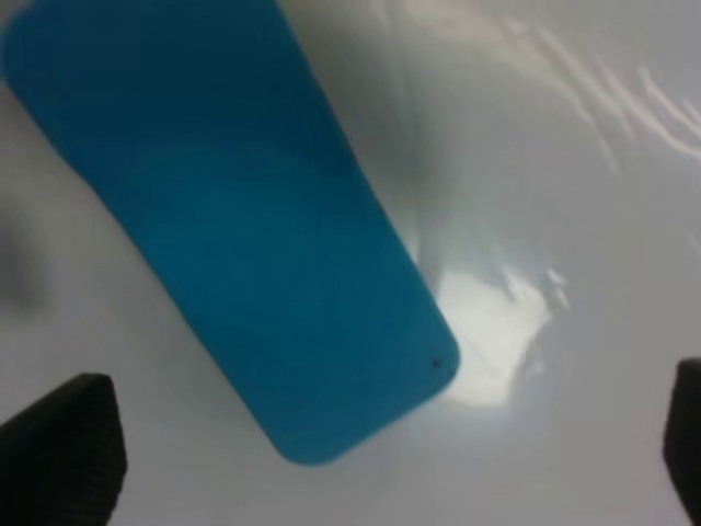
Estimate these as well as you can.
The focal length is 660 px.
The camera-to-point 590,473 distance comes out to 187 millimeters.
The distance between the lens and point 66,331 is 151 millimeters.
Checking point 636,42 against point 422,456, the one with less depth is point 636,42.
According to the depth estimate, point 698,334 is 178 millimeters from the camera.
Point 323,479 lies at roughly 173 millimeters from the camera.
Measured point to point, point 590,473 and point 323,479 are 75 millimeters apart.
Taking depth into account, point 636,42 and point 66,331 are 140 millimeters apart.
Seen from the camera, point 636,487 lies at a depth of 192 millimeters.
